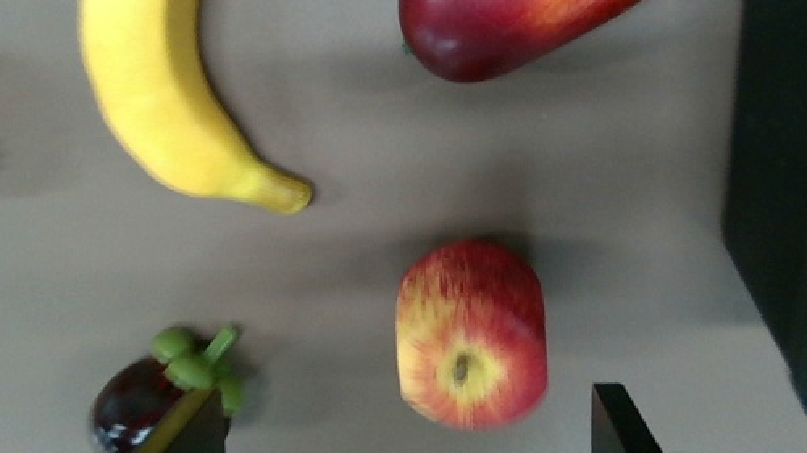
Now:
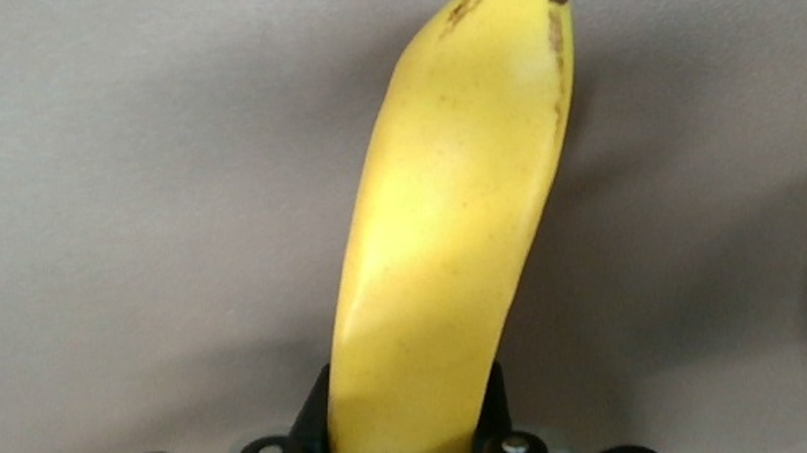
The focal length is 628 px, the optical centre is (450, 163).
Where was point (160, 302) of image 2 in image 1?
out of view
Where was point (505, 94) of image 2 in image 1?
out of view
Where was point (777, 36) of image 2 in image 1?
out of view
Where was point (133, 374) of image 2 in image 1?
out of view
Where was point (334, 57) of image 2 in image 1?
out of view
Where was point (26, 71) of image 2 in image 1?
out of view
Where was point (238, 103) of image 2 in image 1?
out of view
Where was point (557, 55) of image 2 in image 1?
out of view
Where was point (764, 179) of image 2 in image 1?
out of view
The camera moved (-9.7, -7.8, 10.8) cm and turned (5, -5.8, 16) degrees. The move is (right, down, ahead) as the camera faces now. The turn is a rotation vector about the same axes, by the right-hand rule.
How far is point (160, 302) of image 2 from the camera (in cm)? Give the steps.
Same point in image 1: out of view, so can't triangulate
Depth ≈ 16.1 cm
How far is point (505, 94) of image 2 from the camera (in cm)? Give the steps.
Same point in image 1: out of view, so can't triangulate
Depth ≈ 10.9 cm
